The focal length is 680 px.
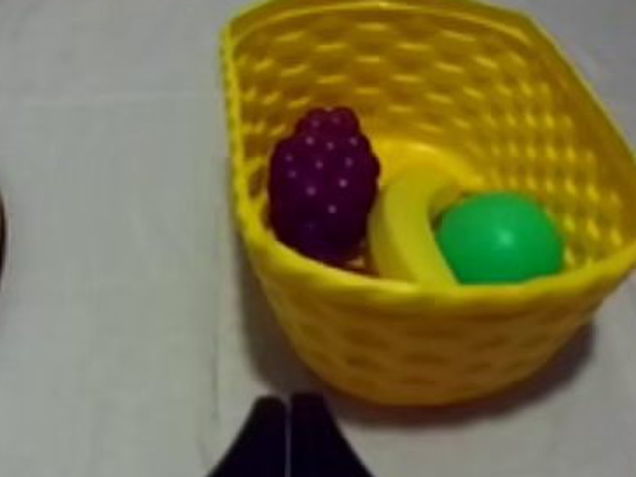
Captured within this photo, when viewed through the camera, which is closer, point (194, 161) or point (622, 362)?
point (622, 362)

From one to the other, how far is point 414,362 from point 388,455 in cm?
5.7

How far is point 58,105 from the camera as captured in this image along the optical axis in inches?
17.54

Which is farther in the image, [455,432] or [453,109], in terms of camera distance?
[453,109]

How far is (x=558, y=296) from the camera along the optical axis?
0.224m

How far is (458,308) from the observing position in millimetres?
220

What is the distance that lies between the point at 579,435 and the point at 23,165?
357 millimetres

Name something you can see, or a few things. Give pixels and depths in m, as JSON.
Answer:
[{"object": "banana", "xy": [407, 222], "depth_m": 0.329}]

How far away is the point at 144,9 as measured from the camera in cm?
54.2

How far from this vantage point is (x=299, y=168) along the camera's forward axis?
33.9 cm

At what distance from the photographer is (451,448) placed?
0.289m

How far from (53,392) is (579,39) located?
507 mm

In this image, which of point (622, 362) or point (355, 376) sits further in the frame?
point (622, 362)

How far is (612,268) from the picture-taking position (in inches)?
9.02

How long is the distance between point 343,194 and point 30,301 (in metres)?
0.170

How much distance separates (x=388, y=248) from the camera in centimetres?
31.8

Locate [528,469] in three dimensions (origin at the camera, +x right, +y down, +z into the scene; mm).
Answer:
(95, 103, 282)

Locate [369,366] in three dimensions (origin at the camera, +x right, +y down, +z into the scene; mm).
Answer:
(20, 50, 262)
